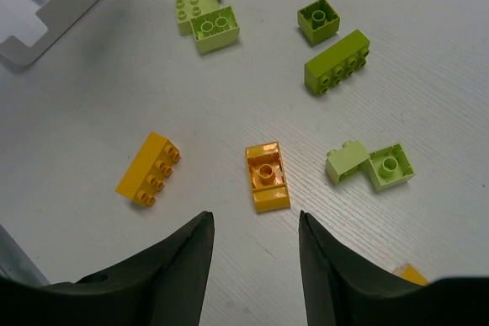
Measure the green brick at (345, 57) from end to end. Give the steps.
Real size ≈ 7.1 cm
Edges: (305, 84), (370, 41)
Size in pixels = √((370 - 305)² + (84 - 41)²) = 78 px
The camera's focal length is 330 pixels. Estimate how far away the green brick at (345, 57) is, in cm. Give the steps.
Distance from the camera = focal length × real size / size in pixels = 330 × 7.1 / 78 = 30.0 cm
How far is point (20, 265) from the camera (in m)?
0.32
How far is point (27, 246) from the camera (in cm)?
32.0
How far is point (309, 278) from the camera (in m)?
0.11
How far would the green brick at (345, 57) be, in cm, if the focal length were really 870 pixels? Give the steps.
Distance from the camera = focal length × real size / size in pixels = 870 × 7.1 / 78 = 79.2 cm
